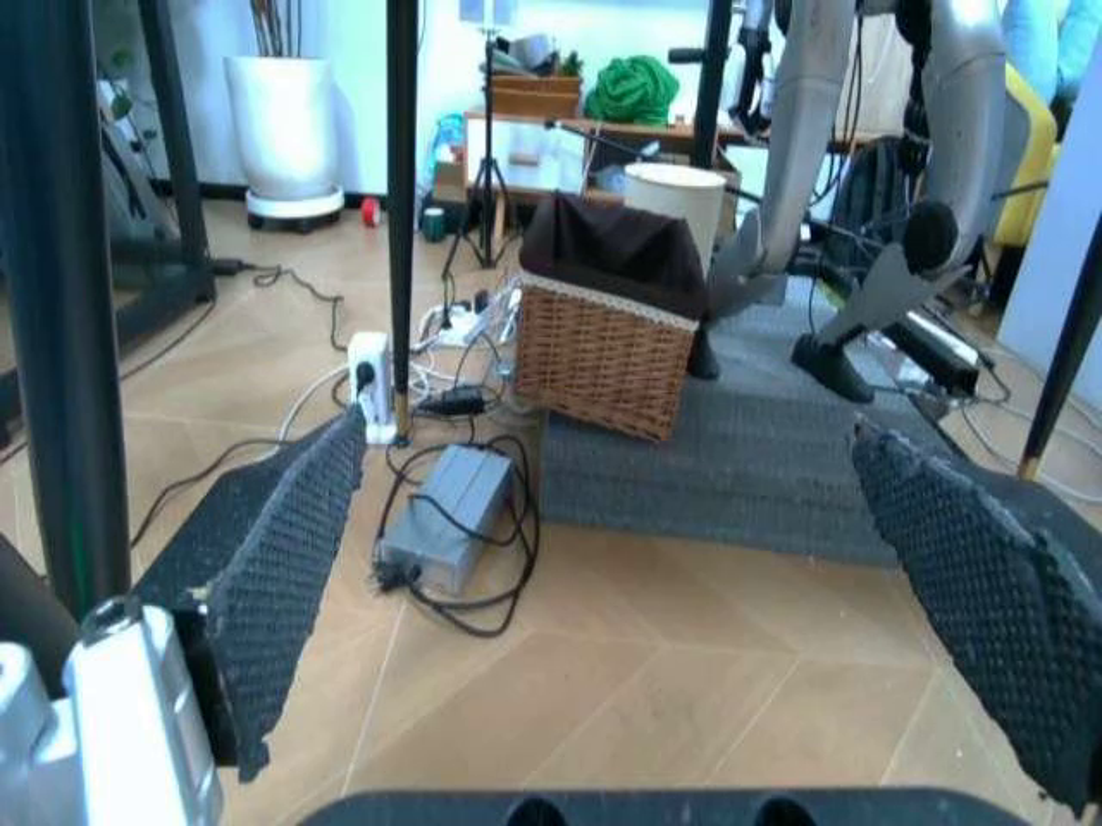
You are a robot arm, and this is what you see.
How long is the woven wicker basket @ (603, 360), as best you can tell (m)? About 0.285 meters.
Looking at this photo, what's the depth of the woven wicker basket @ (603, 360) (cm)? About 95.4 centimeters.
